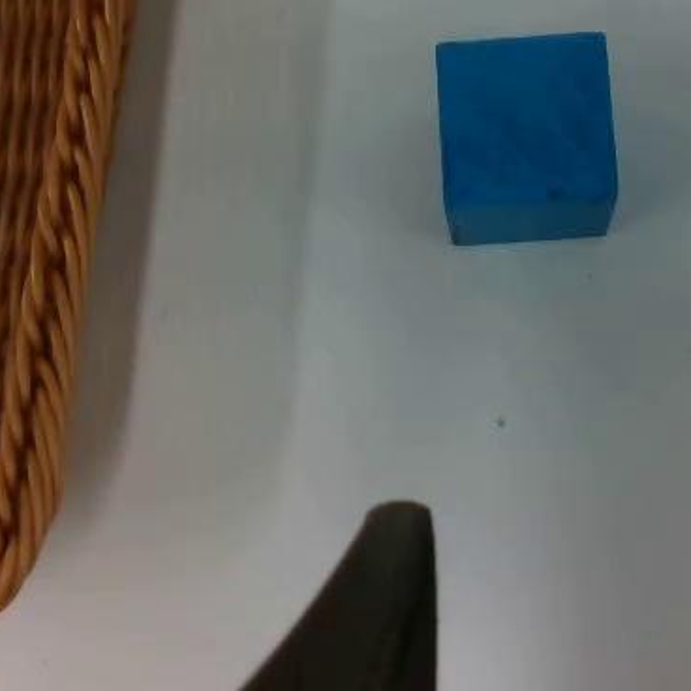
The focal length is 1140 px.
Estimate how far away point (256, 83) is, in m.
0.383
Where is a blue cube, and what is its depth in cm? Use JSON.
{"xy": [524, 136], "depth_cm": 32.1}
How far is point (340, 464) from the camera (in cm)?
35.3
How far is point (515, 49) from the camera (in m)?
0.328
